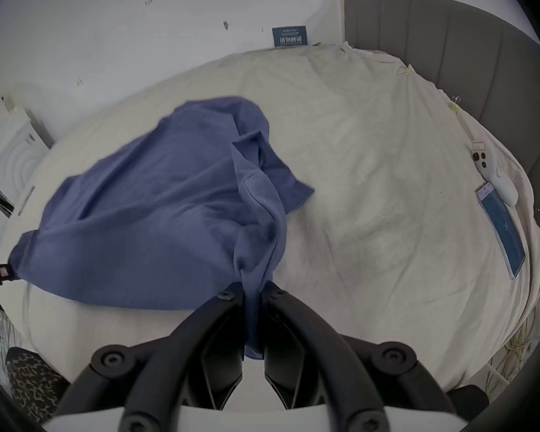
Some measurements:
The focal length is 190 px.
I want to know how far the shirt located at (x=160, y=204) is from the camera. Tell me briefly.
Seen from the camera, the shirt located at (x=160, y=204) lies at a depth of 21.4 cm.
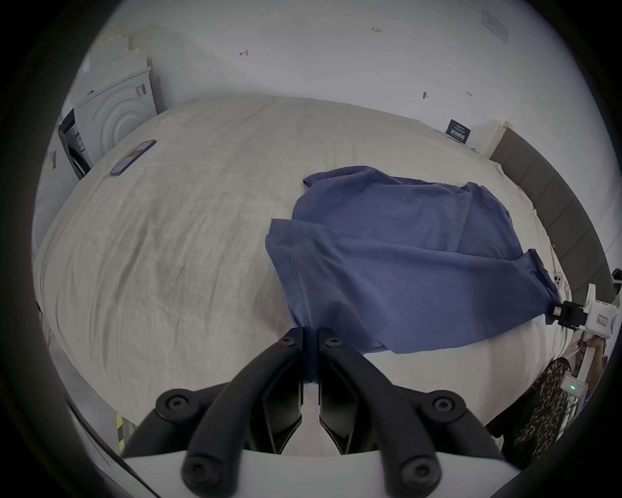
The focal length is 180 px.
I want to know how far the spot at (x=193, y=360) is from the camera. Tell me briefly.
Seen from the camera, the spot at (x=193, y=360) lies at a depth of 13.1 cm.
